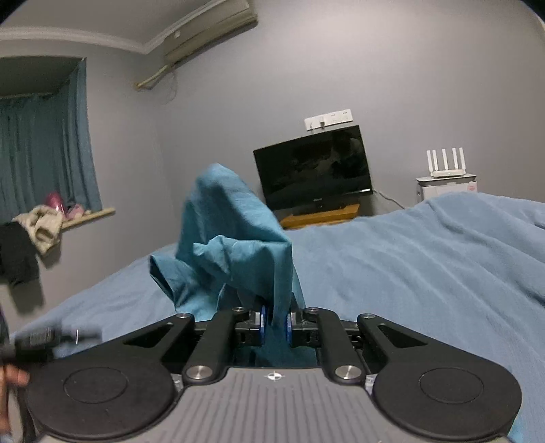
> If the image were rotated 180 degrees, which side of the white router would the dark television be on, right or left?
Right.
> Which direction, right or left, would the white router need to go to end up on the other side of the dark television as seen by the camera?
Left.
